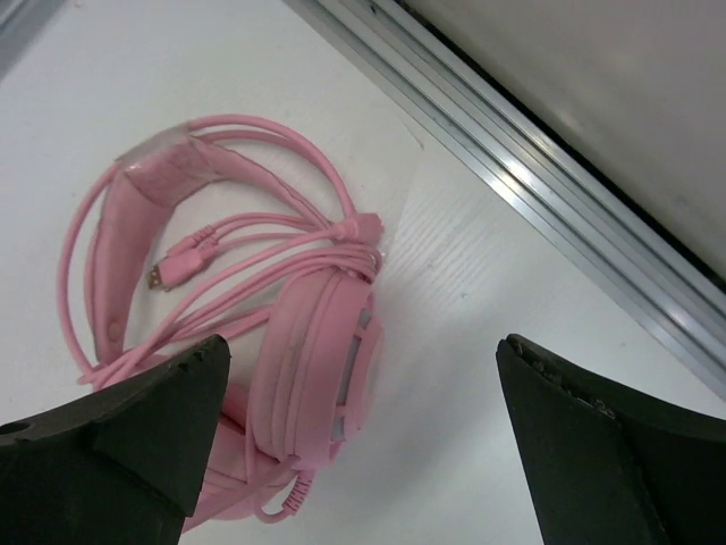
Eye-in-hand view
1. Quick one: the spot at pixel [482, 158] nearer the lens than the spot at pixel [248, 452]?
no
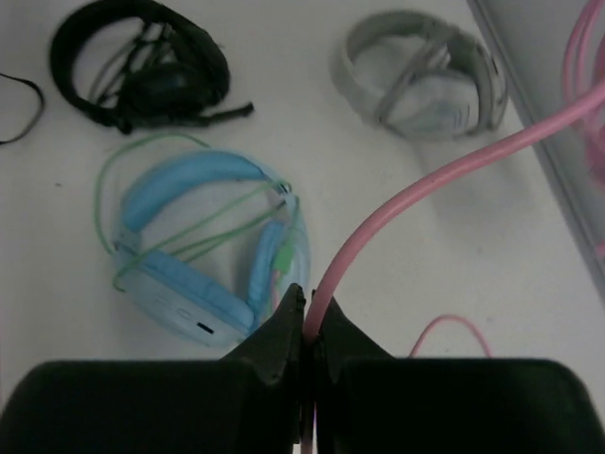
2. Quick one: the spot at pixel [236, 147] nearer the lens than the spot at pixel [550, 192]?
yes
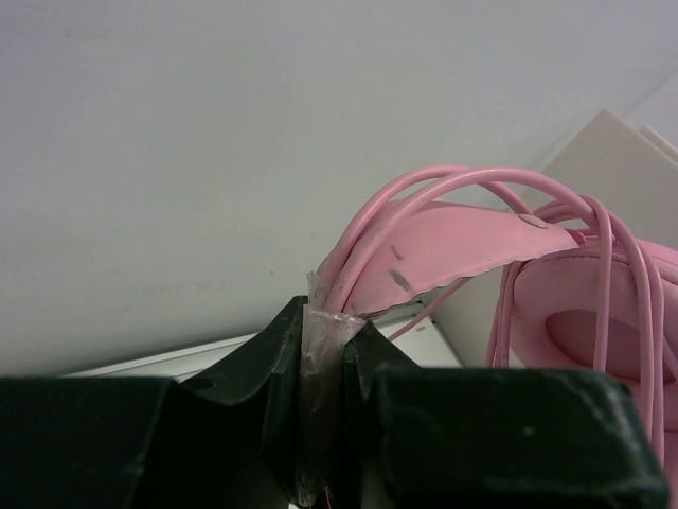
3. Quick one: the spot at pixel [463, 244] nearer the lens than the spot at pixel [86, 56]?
yes
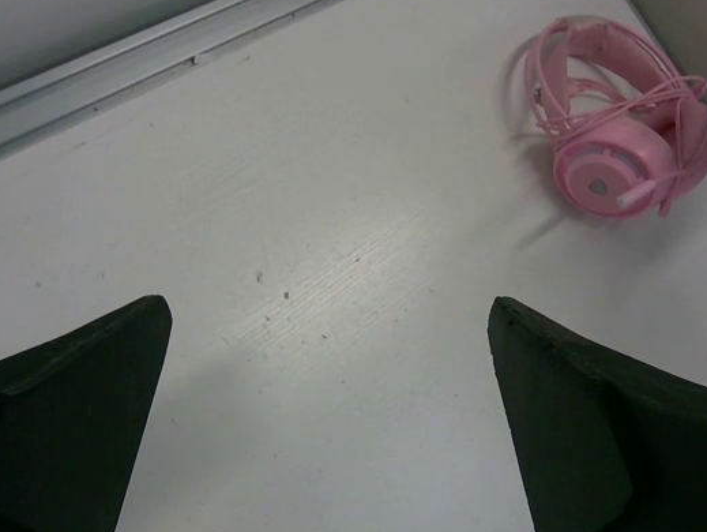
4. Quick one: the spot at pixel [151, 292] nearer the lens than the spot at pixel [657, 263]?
yes
